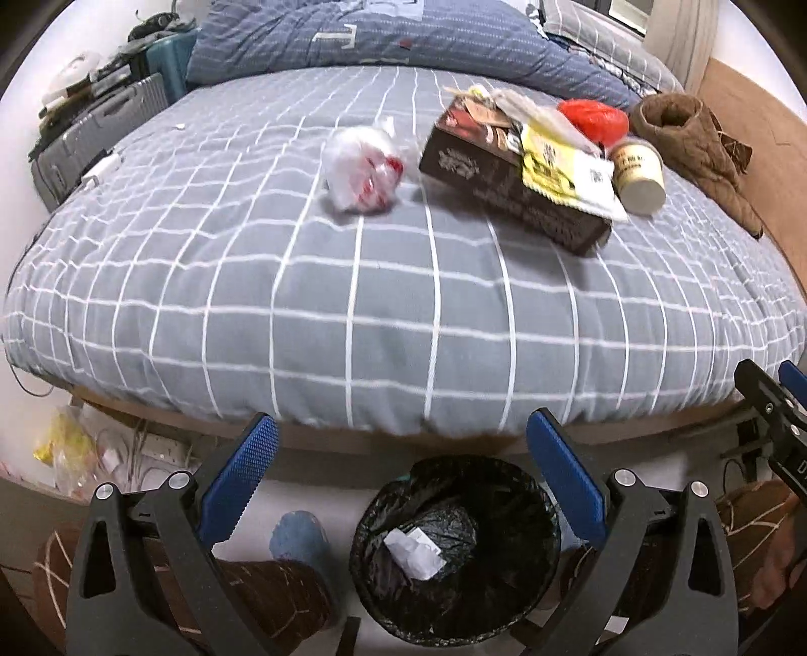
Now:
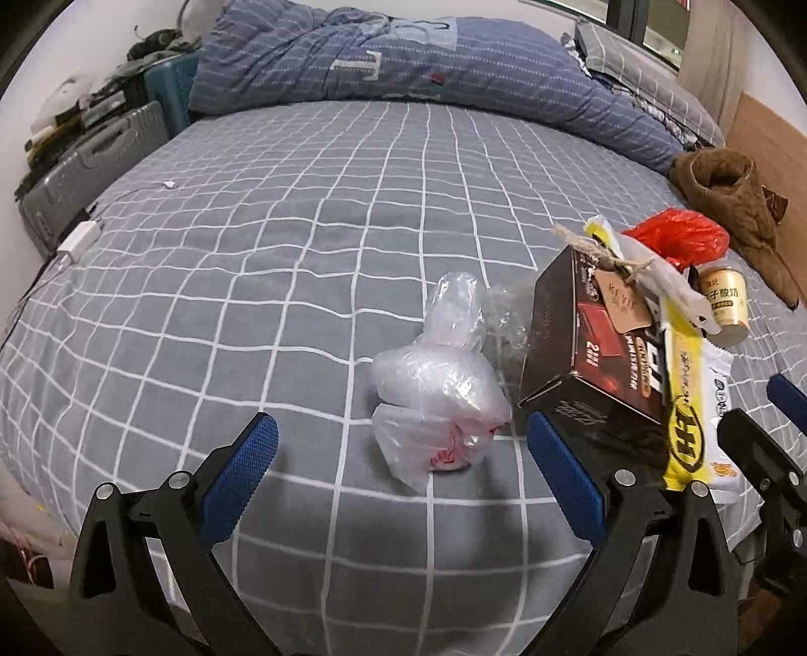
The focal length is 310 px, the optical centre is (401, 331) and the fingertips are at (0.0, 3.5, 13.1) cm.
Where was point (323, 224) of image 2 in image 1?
[304, 129]
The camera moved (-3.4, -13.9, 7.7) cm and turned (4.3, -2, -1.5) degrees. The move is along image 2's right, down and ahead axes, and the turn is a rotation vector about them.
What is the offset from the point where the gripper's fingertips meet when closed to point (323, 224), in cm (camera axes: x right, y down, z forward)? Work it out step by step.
Same point in image 1: (304, 129)
Lens distortion: too large to triangulate
Estimated depth ≈ 26.4 cm
Right of the camera ≈ -7.1 cm
Down from the camera ≈ -9.7 cm
From the fingertips = (right, down, depth) - fingertips = (-7.1, -9.7, 26.4) - (0.0, 3.5, 13.1) = (-7.1, -13.2, 13.3) cm
Is that point where the fingertips would close? no
